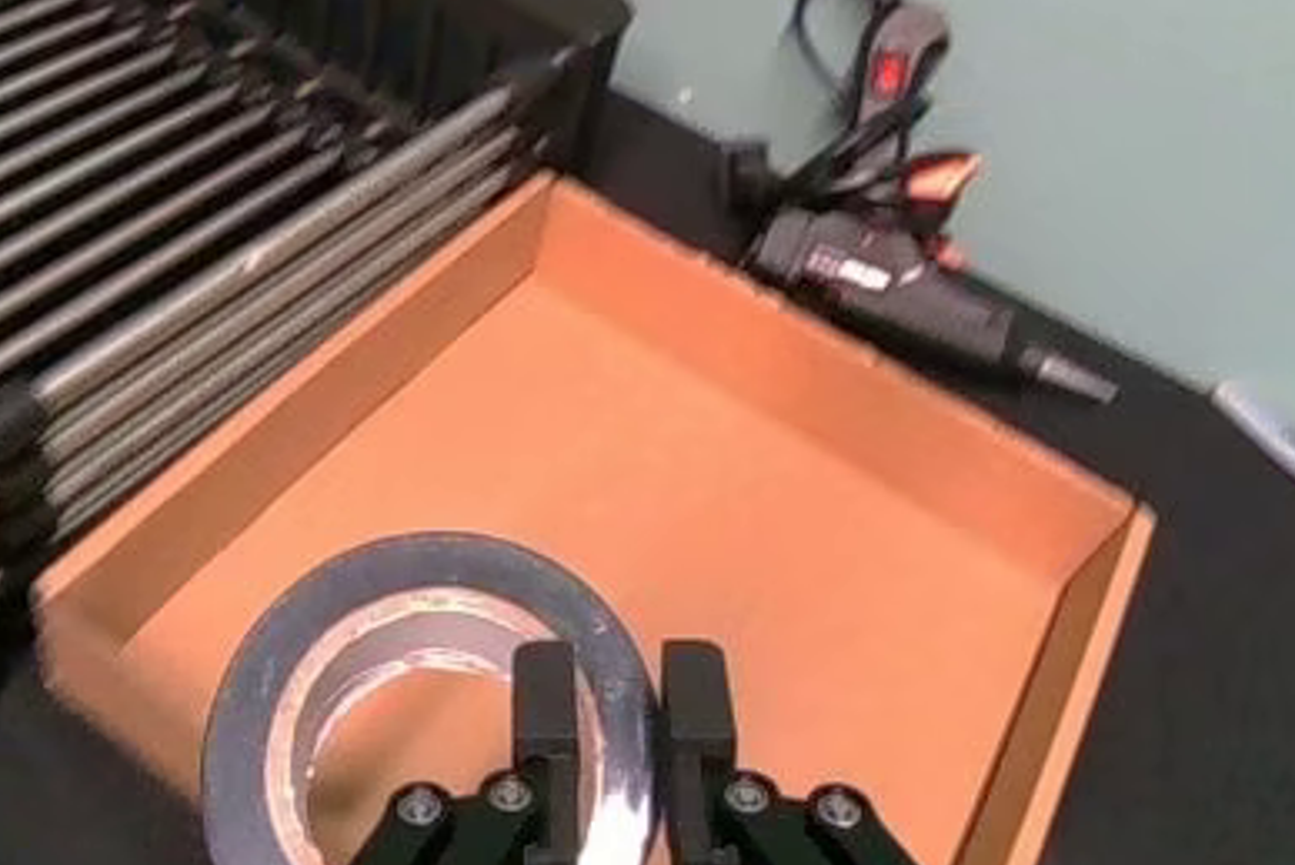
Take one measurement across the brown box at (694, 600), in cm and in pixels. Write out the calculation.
Real span ≈ 20.9 cm
Endpoints: (217, 433), (1080, 736)
Span in pixels = √((1080 - 217)² + (736 - 433)²) = 915 px
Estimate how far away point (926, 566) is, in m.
0.372
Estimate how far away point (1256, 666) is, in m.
0.368
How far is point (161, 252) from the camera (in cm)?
38.9
